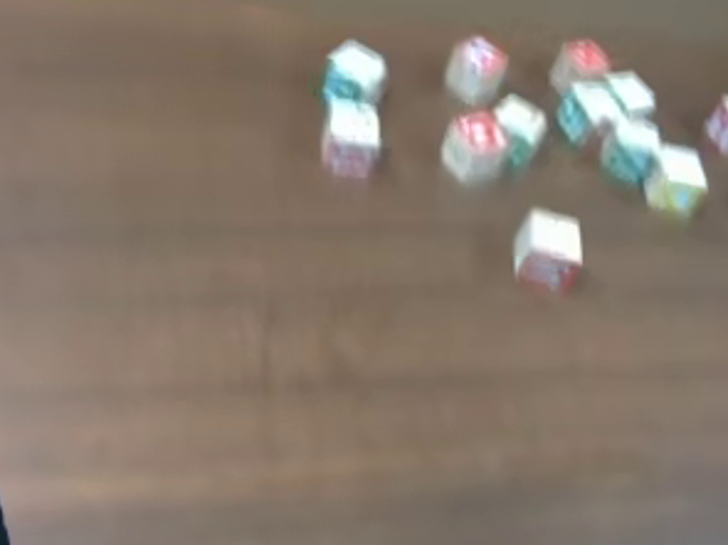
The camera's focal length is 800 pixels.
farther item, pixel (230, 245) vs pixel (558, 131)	pixel (558, 131)
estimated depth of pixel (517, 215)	19.9 inches
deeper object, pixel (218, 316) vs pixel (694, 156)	pixel (694, 156)
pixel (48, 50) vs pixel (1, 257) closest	pixel (1, 257)
